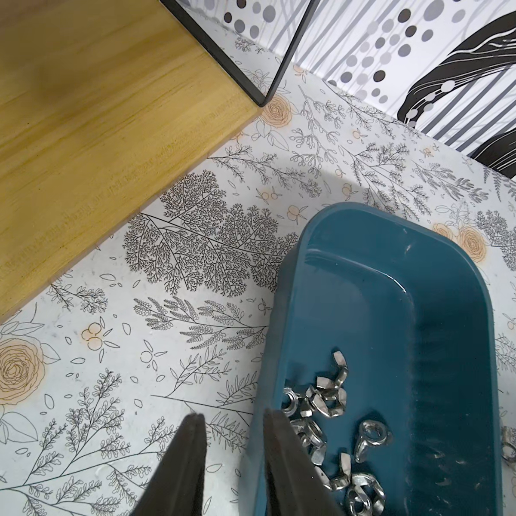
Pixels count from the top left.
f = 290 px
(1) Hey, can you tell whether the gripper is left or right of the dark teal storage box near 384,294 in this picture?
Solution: left
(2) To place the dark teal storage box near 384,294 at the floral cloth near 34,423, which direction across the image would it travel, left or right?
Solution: left
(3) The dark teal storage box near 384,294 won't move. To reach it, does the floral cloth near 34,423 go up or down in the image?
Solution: up
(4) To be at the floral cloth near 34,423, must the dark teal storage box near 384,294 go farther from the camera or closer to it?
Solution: closer
